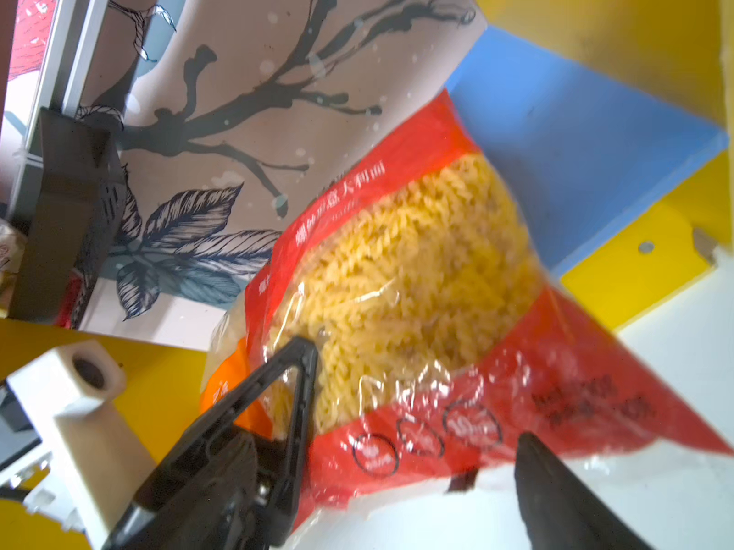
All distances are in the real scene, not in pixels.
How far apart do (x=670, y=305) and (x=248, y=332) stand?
34.7cm

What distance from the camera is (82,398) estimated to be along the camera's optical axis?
0.152 m

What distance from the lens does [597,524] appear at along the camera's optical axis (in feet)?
0.196

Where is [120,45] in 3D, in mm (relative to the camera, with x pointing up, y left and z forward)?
(246, 280, 368)

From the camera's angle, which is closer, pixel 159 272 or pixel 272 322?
pixel 272 322

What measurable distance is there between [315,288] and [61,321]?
0.379 m

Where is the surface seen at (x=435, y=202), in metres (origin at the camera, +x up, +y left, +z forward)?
(0.034, -0.035, 0.153)

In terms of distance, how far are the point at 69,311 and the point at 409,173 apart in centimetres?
43.3

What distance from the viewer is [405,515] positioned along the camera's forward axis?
1.111 ft

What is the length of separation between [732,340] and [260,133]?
21.13 inches

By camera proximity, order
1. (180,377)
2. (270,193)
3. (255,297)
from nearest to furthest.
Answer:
(255,297) → (180,377) → (270,193)

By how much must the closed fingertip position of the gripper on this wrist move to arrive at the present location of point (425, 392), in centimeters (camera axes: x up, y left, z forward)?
(0.1, -2.1, 4.0)

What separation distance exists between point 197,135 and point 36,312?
265mm

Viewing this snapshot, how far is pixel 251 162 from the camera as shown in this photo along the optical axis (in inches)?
19.09

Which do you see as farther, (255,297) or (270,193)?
(270,193)

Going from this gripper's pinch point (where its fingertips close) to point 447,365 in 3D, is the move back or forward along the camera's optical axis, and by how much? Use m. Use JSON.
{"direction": "forward", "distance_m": 0.037}

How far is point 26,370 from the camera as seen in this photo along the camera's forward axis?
144 mm

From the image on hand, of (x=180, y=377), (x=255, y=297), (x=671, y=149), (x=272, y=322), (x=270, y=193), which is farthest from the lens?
(x=270, y=193)

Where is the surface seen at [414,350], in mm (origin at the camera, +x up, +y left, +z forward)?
(-33, -22, 142)

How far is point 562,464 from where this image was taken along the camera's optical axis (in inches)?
2.98

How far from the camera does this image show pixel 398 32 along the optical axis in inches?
16.56

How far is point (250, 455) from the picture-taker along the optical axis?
0.308 ft

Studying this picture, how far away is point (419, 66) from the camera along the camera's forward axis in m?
0.453

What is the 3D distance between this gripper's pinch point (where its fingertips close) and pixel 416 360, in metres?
0.050

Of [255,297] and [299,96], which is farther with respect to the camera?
[299,96]

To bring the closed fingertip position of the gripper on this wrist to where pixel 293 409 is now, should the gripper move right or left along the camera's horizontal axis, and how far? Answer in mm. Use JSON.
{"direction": "left", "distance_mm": 43}

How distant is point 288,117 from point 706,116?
0.451m
